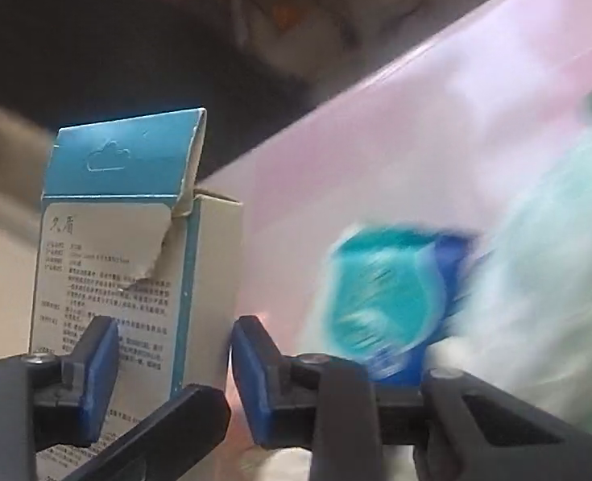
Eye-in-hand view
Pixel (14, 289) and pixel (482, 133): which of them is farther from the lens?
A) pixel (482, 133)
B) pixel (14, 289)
B) pixel (14, 289)
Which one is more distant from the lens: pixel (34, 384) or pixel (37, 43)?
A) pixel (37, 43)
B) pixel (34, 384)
A) pixel (37, 43)
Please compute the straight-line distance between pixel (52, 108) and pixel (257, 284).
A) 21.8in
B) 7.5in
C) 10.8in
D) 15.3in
D) 15.3in
